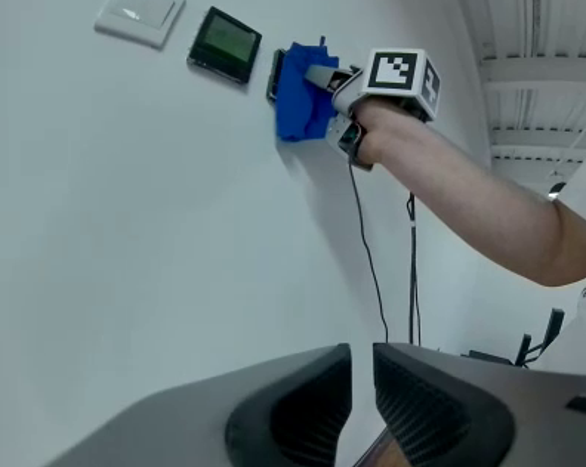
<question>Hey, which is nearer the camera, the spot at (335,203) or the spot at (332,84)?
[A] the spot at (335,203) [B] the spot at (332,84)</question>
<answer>[B] the spot at (332,84)</answer>
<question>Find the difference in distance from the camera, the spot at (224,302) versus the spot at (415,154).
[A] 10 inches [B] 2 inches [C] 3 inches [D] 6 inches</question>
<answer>[C] 3 inches</answer>
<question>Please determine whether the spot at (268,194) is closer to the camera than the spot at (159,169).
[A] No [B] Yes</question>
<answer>[A] No</answer>
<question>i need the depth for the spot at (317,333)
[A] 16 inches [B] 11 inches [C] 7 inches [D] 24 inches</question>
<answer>[A] 16 inches</answer>
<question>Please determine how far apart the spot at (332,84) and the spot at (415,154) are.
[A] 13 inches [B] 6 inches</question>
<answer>[B] 6 inches</answer>
